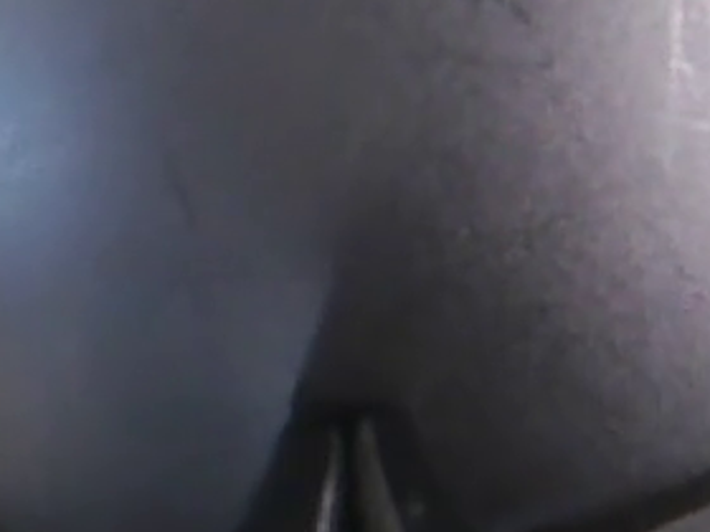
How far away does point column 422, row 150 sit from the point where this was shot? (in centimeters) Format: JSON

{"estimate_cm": 11.3}

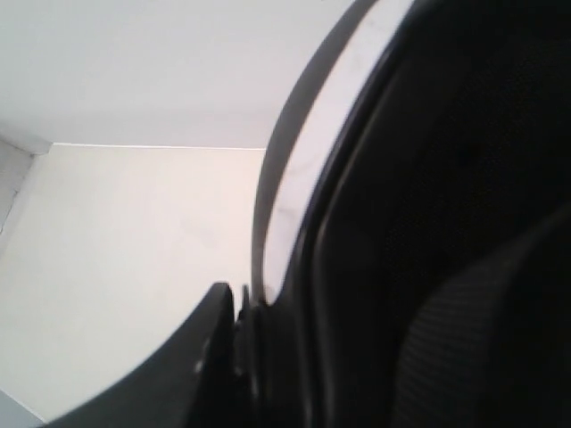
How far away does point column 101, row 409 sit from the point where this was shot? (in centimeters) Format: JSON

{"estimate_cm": 6.3}

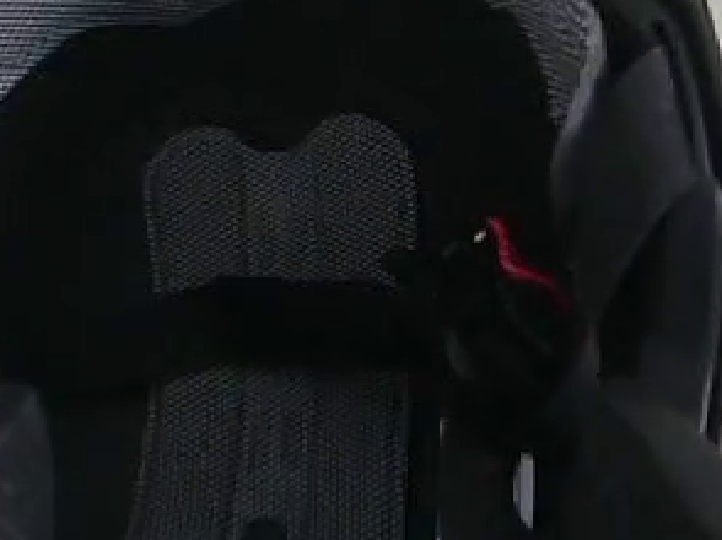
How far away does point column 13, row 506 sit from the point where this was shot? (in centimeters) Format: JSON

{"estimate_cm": 10.4}

